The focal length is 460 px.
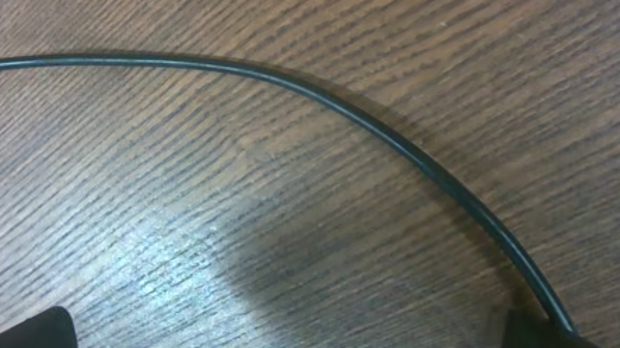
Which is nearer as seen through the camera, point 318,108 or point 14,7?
point 318,108

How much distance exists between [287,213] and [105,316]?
0.223ft

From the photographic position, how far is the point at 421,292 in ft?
0.35

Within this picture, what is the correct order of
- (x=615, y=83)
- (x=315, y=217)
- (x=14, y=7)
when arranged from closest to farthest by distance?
(x=615, y=83) → (x=315, y=217) → (x=14, y=7)

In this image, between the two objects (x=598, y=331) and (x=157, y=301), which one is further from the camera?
(x=157, y=301)

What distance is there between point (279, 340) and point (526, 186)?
0.231 feet

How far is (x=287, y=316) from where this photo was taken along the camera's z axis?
4.59 inches

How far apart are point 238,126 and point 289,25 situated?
1.13 inches

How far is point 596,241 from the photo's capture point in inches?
3.72

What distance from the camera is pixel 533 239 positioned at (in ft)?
0.32

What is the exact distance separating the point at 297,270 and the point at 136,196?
0.171 feet

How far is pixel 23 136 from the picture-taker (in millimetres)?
143

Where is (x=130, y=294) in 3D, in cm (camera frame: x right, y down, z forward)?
(-5.3, 3.5, 13.2)

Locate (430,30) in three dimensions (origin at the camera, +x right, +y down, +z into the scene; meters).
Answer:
(0.027, -0.033, 0.103)

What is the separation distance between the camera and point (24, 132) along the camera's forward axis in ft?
0.47

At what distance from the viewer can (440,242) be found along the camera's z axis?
0.342ft

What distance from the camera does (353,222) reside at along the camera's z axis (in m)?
0.11

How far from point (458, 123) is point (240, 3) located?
63mm

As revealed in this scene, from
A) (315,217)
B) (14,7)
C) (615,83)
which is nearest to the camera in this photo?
(615,83)

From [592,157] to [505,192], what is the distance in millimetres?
18

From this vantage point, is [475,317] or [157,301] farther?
[157,301]

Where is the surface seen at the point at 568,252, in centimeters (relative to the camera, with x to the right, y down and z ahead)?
(5.4, 1.6, 9.6)

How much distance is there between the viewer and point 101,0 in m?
0.13
